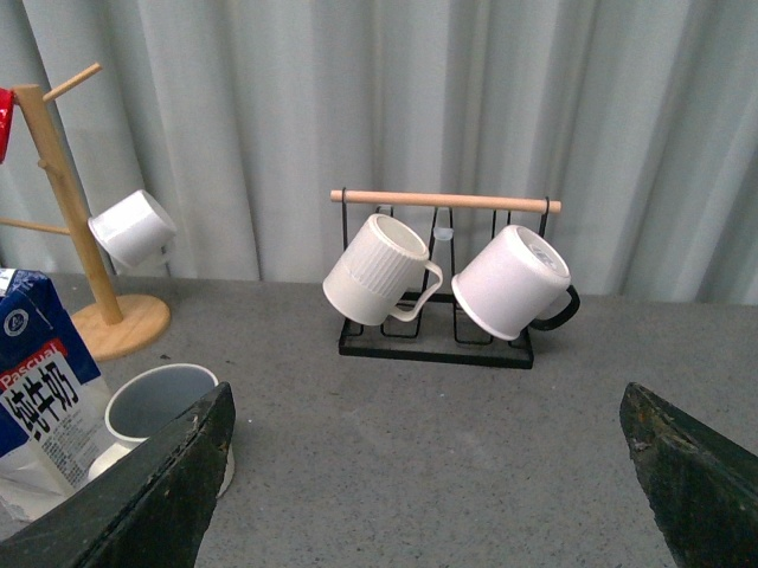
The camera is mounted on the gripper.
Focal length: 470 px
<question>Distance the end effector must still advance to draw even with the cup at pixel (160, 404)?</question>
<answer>Around 213 mm forward.</answer>
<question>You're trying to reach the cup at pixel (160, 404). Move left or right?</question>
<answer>Hmm, left.</answer>
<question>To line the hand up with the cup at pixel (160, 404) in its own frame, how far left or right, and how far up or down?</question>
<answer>Go 191 mm left and 208 mm down.</answer>
